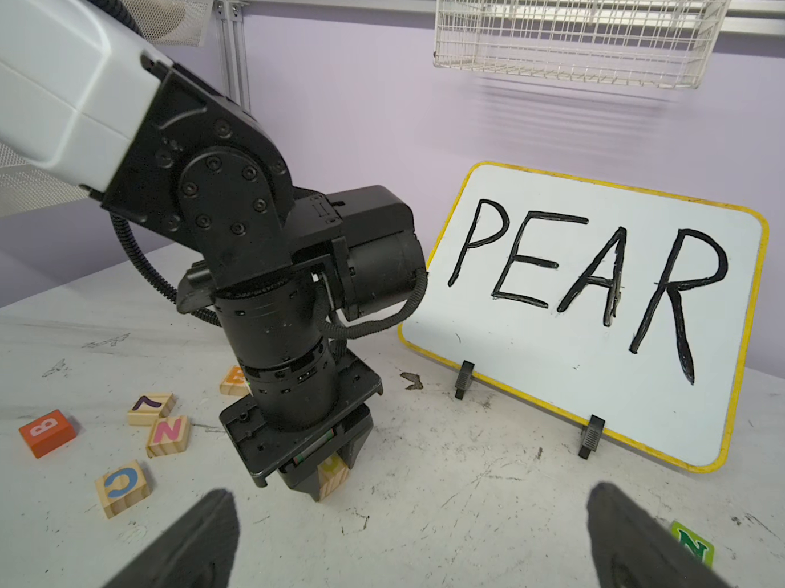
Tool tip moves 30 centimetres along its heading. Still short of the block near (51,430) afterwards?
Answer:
no
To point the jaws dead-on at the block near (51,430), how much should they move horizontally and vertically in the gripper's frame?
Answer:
left 0.320 metres, then down 0.170 metres
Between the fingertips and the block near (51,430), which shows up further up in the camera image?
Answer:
the block near (51,430)
